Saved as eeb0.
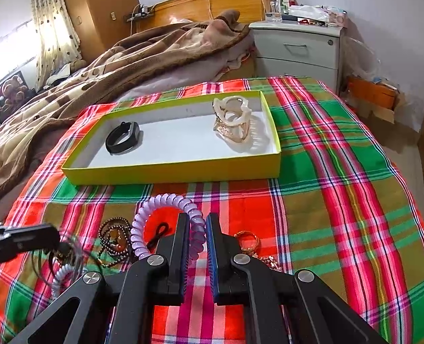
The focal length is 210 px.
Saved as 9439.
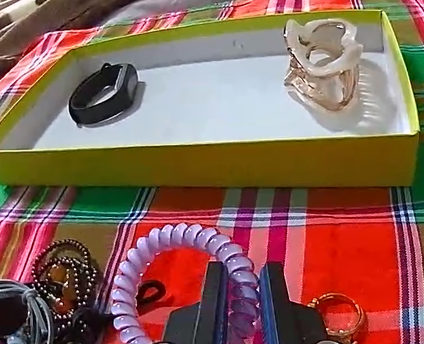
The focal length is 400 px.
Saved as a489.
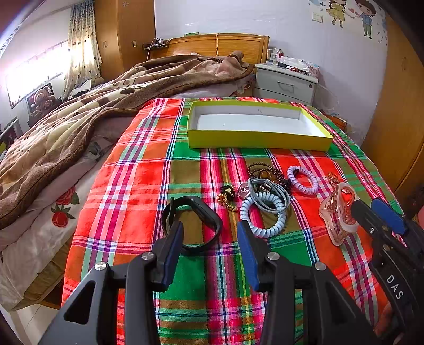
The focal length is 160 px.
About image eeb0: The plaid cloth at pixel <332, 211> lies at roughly 17.0 centimeters from the camera.
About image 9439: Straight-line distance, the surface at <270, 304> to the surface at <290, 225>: 8.8 centimeters.
